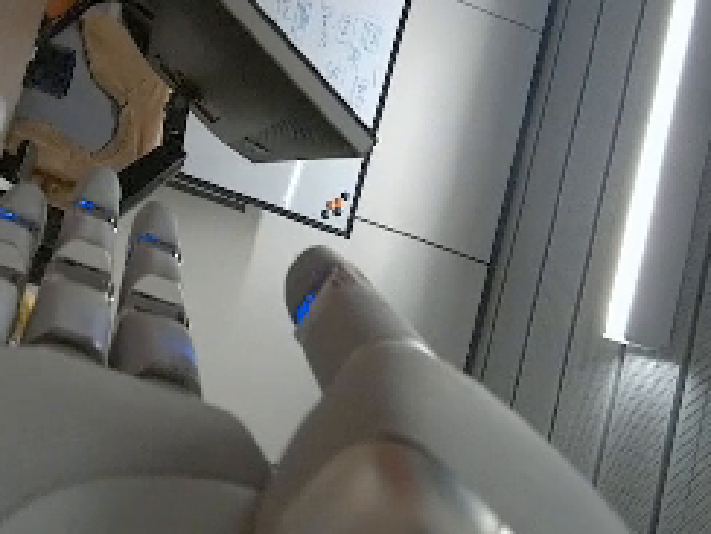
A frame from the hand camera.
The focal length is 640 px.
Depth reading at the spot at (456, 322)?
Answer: 2.68 m
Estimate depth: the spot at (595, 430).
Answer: 2.15 m
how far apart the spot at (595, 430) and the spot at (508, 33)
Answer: 1.42 m
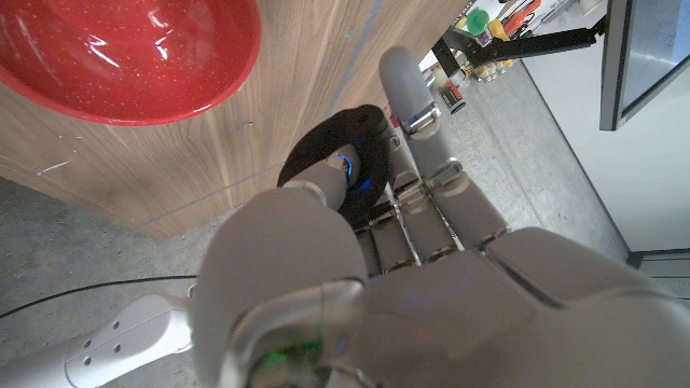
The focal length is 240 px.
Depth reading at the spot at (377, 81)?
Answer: 0.57 m
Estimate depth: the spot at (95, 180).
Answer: 0.34 m
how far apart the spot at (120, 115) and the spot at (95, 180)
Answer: 0.21 m
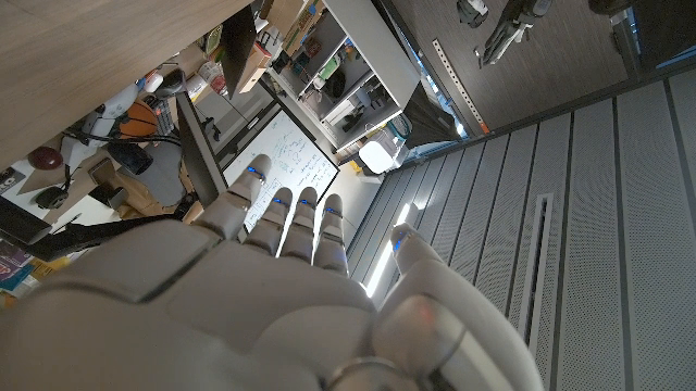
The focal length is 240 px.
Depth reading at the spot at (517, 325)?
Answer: 1.21 m
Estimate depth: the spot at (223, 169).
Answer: 1.92 m
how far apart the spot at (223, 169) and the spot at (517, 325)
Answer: 2.12 m
